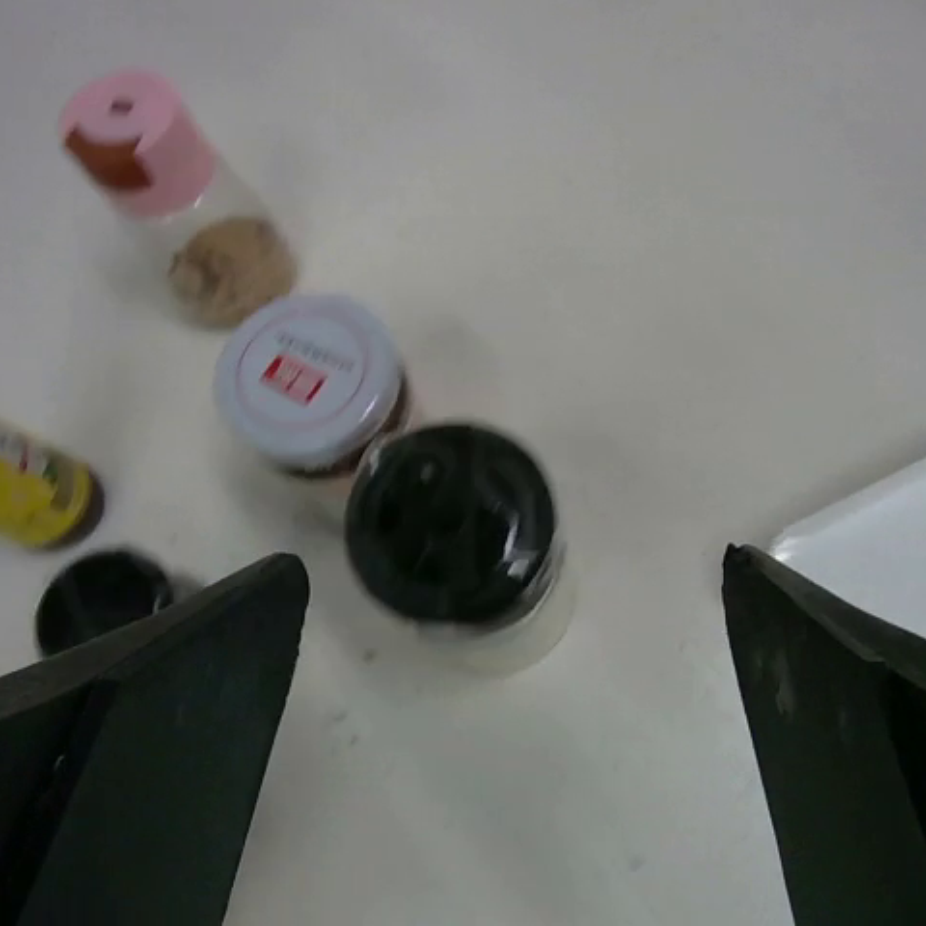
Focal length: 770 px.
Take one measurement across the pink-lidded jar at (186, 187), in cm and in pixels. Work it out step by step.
Real span: about 4.4 cm
Endpoints: (135, 225), (223, 162)
Span in the image = sqrt((223 - 135)^2 + (225 - 162)^2) = 108 px
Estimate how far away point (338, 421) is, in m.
0.246
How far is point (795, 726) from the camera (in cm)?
10.9
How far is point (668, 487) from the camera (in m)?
0.328
